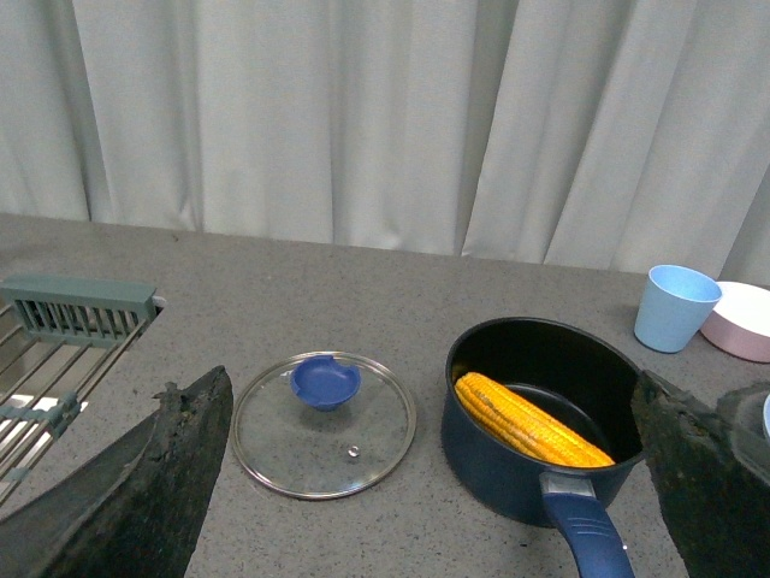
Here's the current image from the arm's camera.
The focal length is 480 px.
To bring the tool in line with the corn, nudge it right.
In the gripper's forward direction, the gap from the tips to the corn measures 19 centimeters.
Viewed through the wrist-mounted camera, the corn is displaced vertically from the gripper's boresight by 20 centimeters down.
